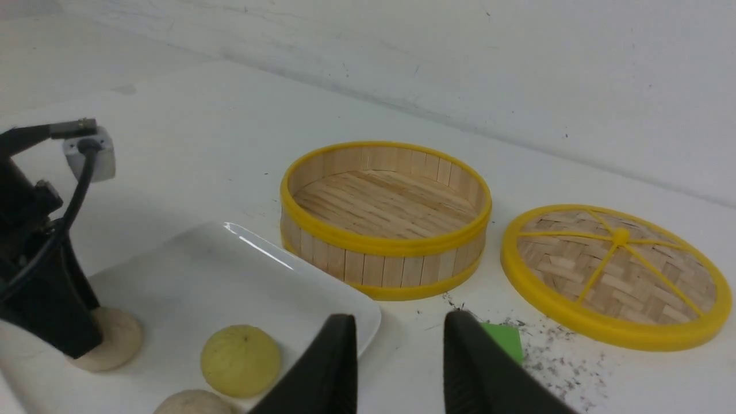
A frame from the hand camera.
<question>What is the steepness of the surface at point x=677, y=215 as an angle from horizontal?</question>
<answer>0 degrees</answer>
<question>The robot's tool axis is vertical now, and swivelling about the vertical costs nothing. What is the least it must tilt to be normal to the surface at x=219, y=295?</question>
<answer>1 degree</answer>
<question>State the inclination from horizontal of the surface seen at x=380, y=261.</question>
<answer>89 degrees</answer>
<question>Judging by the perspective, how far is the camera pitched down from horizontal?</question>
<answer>31 degrees</answer>
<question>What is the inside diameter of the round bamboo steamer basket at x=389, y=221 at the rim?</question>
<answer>8.4 inches</answer>
